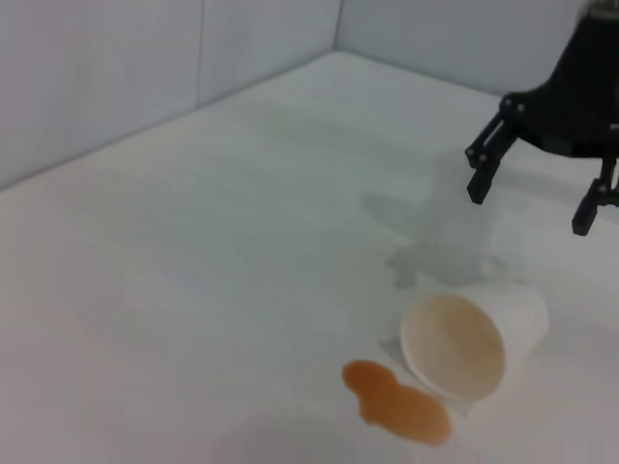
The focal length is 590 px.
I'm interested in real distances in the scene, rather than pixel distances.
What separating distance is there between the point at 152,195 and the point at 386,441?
0.297 m

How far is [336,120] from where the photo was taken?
2.398 feet

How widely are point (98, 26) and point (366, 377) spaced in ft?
1.221

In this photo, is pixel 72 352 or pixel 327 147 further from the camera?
pixel 327 147

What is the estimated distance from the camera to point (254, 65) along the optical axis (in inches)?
30.12

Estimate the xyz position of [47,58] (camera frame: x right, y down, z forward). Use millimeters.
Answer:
(-206, -143, 481)

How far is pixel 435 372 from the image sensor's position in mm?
392

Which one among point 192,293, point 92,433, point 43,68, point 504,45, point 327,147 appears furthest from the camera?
point 504,45

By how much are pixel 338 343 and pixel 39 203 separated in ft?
0.890

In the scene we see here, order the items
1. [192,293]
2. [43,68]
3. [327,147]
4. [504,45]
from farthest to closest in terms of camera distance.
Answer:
[504,45] → [327,147] → [43,68] → [192,293]

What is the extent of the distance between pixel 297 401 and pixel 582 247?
13.77 inches

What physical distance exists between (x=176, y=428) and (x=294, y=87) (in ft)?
1.885

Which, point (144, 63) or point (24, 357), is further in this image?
point (144, 63)

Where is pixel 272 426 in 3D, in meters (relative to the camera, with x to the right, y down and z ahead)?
(-0.017, 0.109, 0.336)

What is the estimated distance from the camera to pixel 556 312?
470 mm

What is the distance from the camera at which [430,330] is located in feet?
1.344

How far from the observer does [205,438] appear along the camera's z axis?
32.4cm

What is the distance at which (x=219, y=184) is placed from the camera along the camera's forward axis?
556 millimetres

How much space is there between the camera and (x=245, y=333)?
39.5 centimetres

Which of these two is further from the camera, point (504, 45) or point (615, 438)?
point (504, 45)

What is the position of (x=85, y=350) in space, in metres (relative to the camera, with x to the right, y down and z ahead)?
(-0.133, 0.071, 0.362)

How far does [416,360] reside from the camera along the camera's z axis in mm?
398

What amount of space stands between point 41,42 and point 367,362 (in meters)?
0.352
